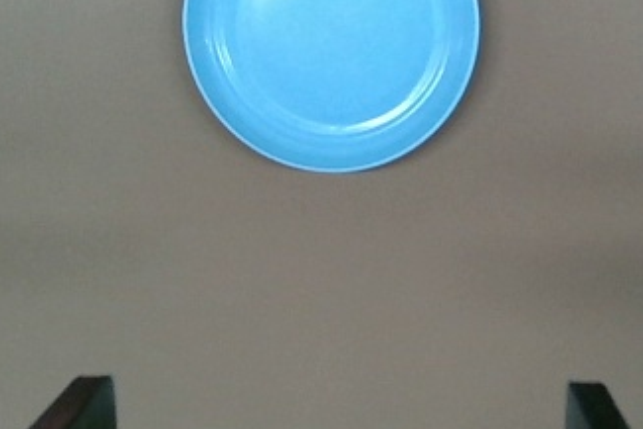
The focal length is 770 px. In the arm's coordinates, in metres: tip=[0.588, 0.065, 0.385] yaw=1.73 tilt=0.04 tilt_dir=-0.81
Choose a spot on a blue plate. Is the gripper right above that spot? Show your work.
Blue plate: at (329, 4)
Going straight down, the gripper lands at: (397, 132)
Error right in the image: about -0.047 m
Error up in the image: about 0.089 m
Image right, in the arm's axes = (cos(yaw), sin(yaw)) = (cos(1.73), sin(1.73)) = (-0.159, 0.987)
Image up, in the arm's axes = (-sin(yaw), cos(yaw)) = (-0.987, -0.159)
Move = error right * image right + error up * image up = -0.047 * (-0.159, 0.987) + 0.089 * (-0.987, -0.159) = (-0.080, -0.061) m
New position = tip + move = (0.588, 0.065) + (-0.080, -0.061) = (0.508, 0.004) m
Distance to move = sqrt((-0.080)^2 + (-0.061)^2) = 0.101 m
Lined up (within 0.02 m)? 0.101 >= 0.02, so no
